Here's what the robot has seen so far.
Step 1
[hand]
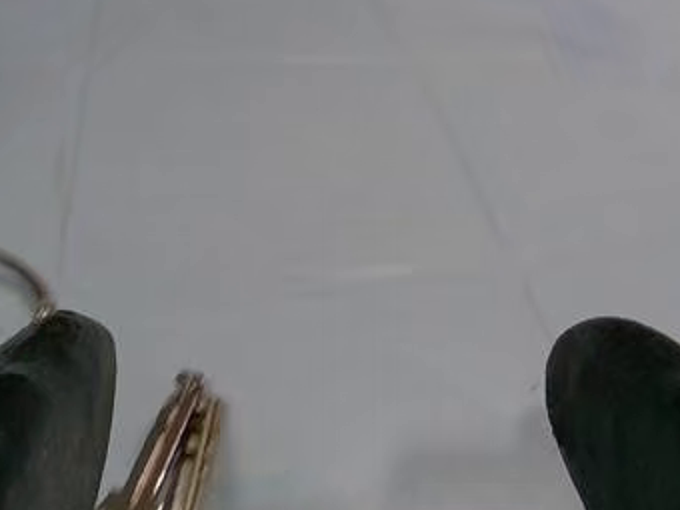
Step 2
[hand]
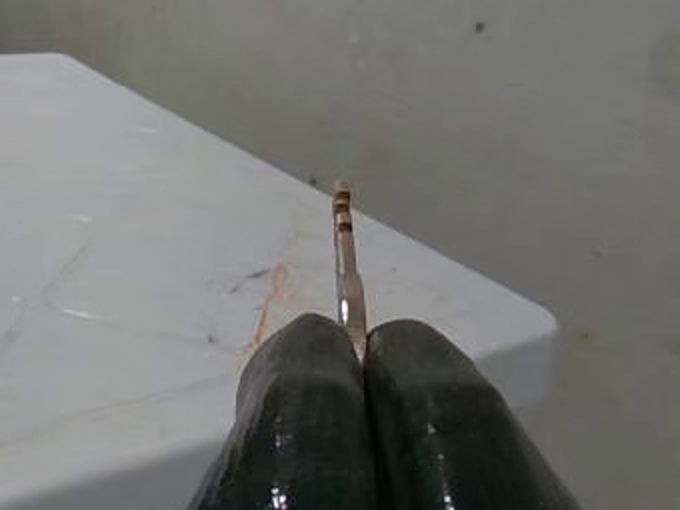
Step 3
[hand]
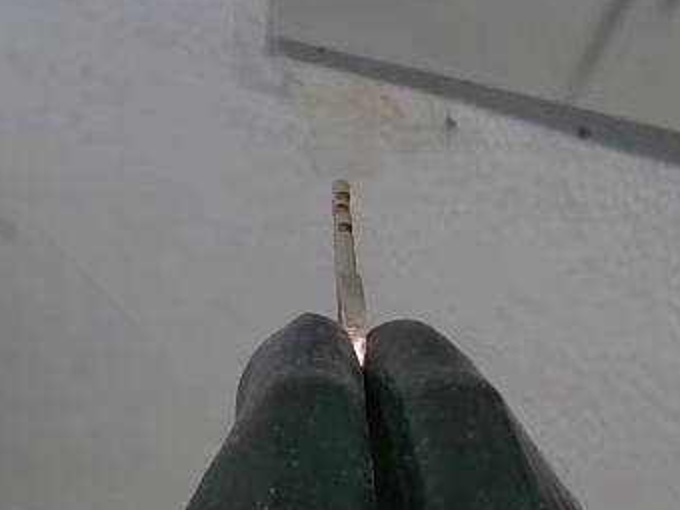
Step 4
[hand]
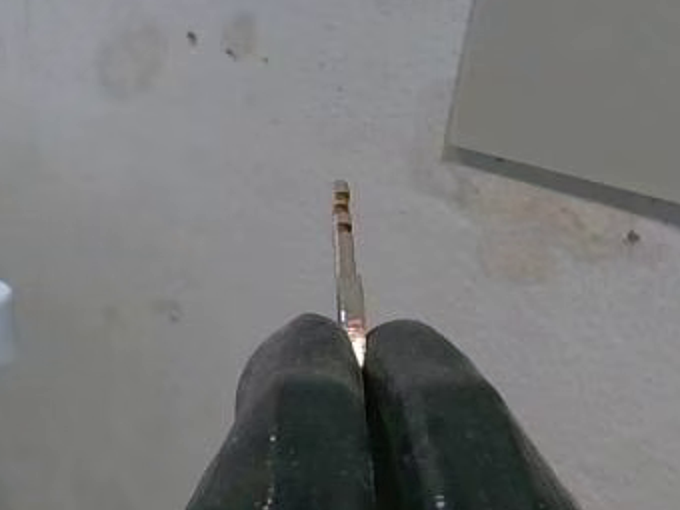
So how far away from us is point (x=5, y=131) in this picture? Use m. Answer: 0.654 metres
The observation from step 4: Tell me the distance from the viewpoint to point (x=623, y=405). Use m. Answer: 0.349 metres
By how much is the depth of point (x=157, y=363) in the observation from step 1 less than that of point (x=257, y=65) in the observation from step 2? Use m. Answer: 0.697 metres
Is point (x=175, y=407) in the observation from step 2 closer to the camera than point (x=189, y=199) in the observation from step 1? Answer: no
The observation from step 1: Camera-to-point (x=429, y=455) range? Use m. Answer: 0.153 metres
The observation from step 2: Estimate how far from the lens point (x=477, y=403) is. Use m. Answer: 0.072 metres
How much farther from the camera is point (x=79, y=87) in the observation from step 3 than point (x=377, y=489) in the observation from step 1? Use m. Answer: 0.297 metres
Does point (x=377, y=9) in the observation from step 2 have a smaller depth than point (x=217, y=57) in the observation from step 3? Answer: no
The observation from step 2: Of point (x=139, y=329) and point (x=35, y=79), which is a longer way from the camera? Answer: point (x=35, y=79)
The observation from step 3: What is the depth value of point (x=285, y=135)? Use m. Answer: 0.379 metres
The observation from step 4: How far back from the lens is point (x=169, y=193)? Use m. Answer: 0.524 metres
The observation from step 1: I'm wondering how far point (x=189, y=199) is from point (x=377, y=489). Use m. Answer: 0.096 metres
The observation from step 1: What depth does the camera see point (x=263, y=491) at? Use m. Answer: 0.141 metres
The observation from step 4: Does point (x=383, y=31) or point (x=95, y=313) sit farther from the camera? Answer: point (x=95, y=313)
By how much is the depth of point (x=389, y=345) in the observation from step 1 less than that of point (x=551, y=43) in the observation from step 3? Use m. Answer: 0.129 metres
